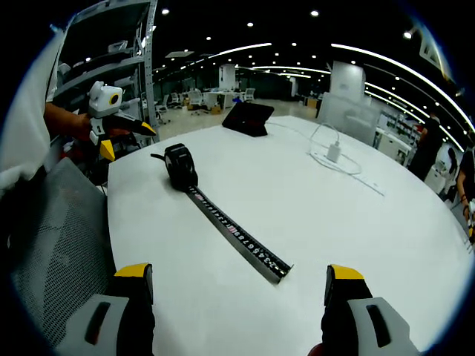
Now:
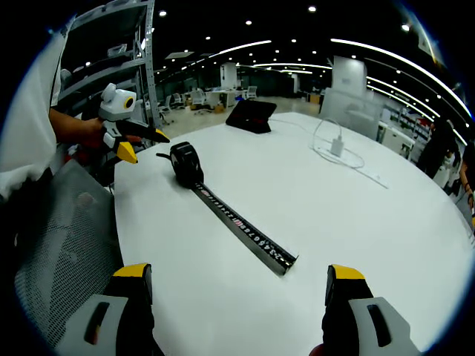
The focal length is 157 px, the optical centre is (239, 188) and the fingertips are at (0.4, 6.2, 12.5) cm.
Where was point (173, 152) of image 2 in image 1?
[167, 154]
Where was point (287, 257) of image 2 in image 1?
[281, 266]
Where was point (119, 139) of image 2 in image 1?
[102, 137]
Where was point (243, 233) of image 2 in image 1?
[237, 241]
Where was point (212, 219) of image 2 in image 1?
[206, 224]
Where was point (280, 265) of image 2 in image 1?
[275, 274]
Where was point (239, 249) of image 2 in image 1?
[233, 255]
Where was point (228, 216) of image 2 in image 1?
[222, 222]
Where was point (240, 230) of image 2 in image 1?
[234, 237]
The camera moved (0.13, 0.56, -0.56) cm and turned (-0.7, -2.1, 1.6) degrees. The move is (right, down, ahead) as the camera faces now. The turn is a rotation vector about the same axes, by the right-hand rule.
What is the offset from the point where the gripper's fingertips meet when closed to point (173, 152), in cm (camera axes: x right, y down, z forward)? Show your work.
Same point in image 1: (167, 154)
Lens distortion: small
With the camera's turn undone = (167, 154) rotated by (0.7, 2.1, -1.6) degrees = (173, 154)
Parallax in y = 154 - 152 = 2 px, too small to triangulate
Depth by eye ≈ 30.4 cm
Right of the camera ≈ -14.0 cm
Down from the camera ≈ -7.6 cm
Offset = (right, down, depth) - fingertips = (-14.0, -7.6, 30.4) - (0.4, 6.2, 12.5) = (-14.4, -13.8, 17.9) cm
If I closed now, would that point be between the fingertips? no
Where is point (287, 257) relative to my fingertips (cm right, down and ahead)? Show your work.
Same point in image 1: (281, 266)
Lens distortion: too large to triangulate
Depth by eye ≈ 17.8 cm
Right of the camera ≈ 6.0 cm
Down from the camera ≈ 8.7 cm
Offset = (right, down, depth) - fingertips = (6.0, 8.7, 17.8) - (0.4, 6.2, 12.5) = (5.6, 2.5, 5.3) cm
If I closed now, would that point be between the fingertips? no
